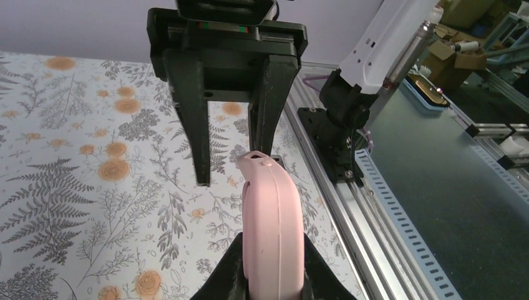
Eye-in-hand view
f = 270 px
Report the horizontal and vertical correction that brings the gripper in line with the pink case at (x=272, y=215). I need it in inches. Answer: 0 in right and 1 in up, then it's aligned.
